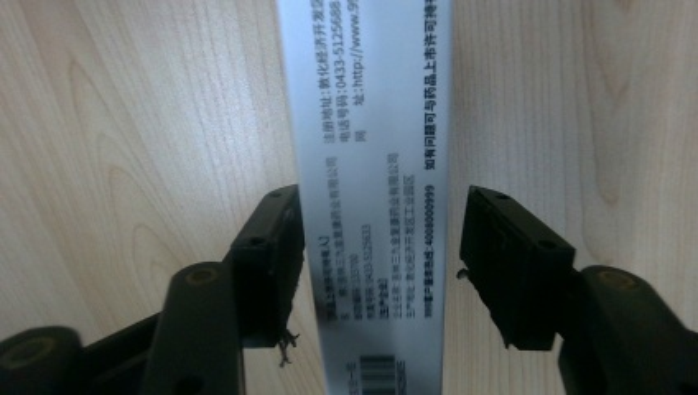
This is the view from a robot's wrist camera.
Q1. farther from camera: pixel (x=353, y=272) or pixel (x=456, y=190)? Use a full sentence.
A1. From the camera's viewpoint, the farther of pixel (x=353, y=272) and pixel (x=456, y=190) is pixel (x=456, y=190).

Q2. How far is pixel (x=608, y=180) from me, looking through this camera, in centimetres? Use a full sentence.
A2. Seen from the camera, pixel (x=608, y=180) lies at a depth of 16.1 cm.

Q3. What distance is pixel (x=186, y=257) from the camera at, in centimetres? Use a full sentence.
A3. The distance from the camera to pixel (x=186, y=257) is 17.9 cm.

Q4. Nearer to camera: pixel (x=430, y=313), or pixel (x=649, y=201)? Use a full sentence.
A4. For pixel (x=430, y=313) versus pixel (x=649, y=201), closer to the camera is pixel (x=430, y=313).

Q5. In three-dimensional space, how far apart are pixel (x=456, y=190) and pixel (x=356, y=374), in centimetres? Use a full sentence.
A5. distance from pixel (x=456, y=190) to pixel (x=356, y=374) is roughly 10.3 cm

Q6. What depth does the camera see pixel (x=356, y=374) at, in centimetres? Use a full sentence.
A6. From where the picture was taken, pixel (x=356, y=374) is about 8.6 cm away.

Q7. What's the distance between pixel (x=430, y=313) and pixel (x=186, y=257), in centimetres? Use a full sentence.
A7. Pixel (x=186, y=257) lies at a distance from pixel (x=430, y=313) of about 14.1 cm.

